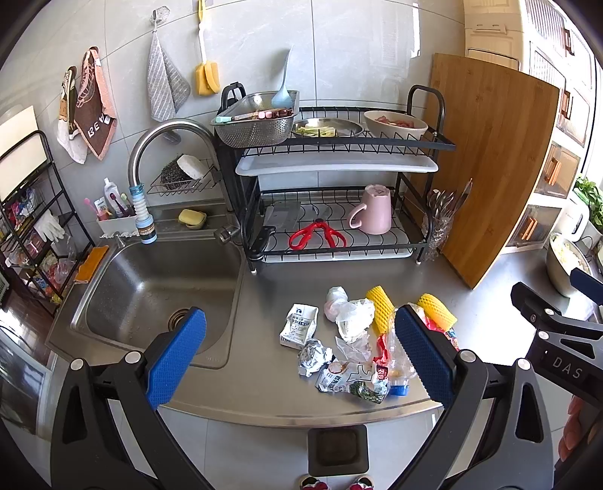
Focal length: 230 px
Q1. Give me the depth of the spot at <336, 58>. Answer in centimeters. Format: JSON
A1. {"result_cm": 41.3}

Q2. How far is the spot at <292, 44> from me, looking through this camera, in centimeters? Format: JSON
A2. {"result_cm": 39.0}

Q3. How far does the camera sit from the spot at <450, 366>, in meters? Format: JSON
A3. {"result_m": 0.063}

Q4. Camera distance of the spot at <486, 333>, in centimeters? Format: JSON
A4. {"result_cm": 35.9}

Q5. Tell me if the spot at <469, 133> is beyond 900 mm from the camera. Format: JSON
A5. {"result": false}

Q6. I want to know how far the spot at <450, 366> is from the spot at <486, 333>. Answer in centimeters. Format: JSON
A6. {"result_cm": 48.2}

